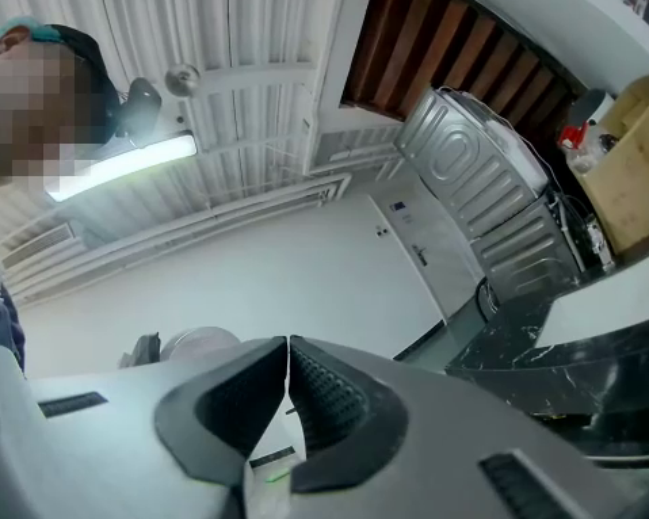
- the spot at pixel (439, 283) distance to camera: 283.4 cm
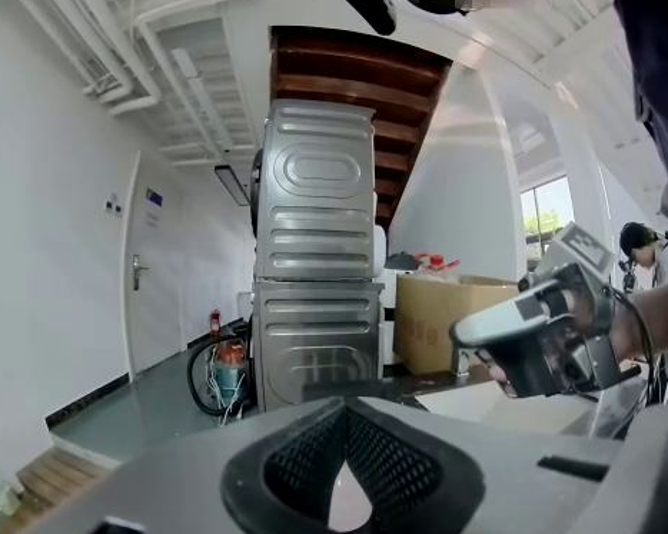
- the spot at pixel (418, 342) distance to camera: 89.0 cm
